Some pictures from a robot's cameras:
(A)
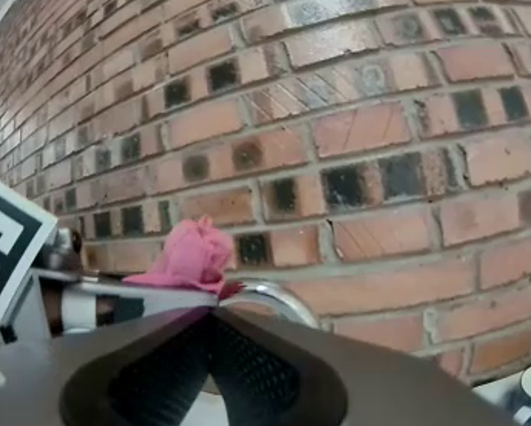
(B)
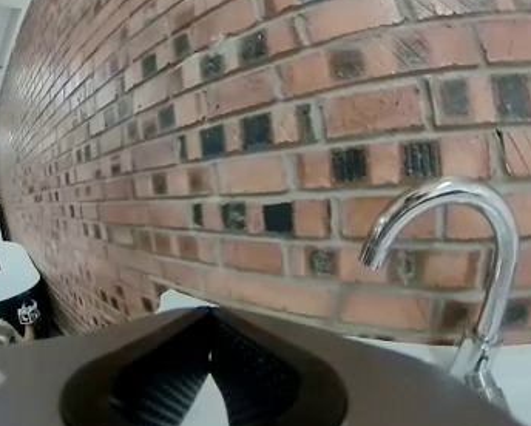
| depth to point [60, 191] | 27.3 in |
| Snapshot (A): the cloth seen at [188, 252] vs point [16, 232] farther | The cloth seen at [188, 252] |
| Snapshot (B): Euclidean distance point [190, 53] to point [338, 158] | 11.5 in |
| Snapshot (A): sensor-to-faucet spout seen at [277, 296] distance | 8.0 in |
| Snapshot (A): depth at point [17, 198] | 3.2 in |
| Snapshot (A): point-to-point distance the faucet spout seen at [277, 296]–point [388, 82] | 10.5 in |
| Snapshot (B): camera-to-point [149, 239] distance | 18.6 in |
